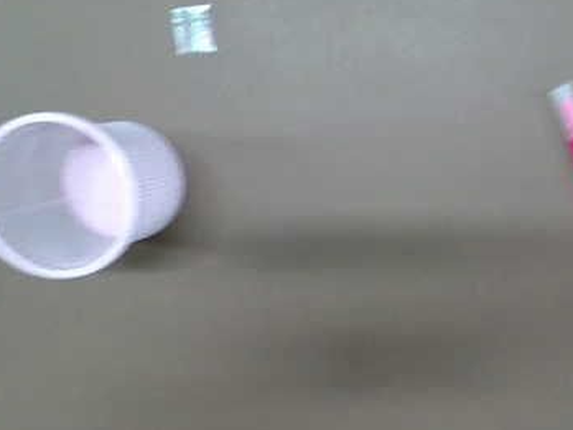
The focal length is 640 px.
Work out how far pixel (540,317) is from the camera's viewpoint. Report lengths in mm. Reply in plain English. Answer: Pixel (540,317) has a depth from the camera of 431 mm.
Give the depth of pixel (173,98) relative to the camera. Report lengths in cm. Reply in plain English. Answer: Pixel (173,98) appears at a camera distance of 44.3 cm.
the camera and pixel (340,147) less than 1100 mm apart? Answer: Yes
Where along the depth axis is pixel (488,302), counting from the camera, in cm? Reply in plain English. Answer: Pixel (488,302) appears at a camera distance of 43.5 cm.
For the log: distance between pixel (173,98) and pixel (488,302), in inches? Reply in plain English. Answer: The vector from pixel (173,98) to pixel (488,302) has a length of 10.1 in.
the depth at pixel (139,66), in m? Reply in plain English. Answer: Pixel (139,66) is at a depth of 0.443 m.
